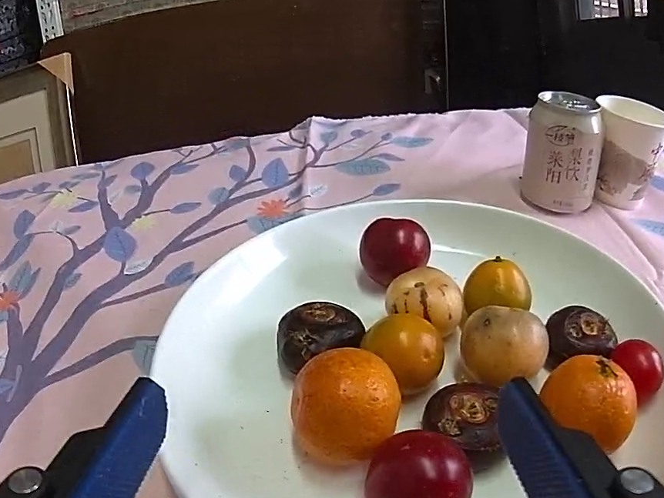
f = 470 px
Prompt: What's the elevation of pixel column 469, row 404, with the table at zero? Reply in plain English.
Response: Pixel column 469, row 404 is 2.7 cm above the table.

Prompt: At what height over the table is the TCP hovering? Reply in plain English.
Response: The fingertips are 7.8 cm off the table.

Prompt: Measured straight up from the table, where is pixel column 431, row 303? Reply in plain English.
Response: Relative to the table, the height of pixel column 431, row 303 is 3.5 cm.

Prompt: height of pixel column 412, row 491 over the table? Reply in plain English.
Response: Pixel column 412, row 491 is 3.9 cm above the table.

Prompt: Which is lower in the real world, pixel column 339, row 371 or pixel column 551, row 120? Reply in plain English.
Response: Of pixel column 339, row 371 and pixel column 551, row 120, pixel column 339, row 371 is lower.

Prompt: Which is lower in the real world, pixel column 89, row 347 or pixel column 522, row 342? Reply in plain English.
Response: Of pixel column 89, row 347 and pixel column 522, row 342, pixel column 89, row 347 is lower.

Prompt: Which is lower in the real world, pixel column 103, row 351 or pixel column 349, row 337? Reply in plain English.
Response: Of pixel column 103, row 351 and pixel column 349, row 337, pixel column 103, row 351 is lower.

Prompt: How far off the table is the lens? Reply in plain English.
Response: The lens's height over the table is 18.3 cm.

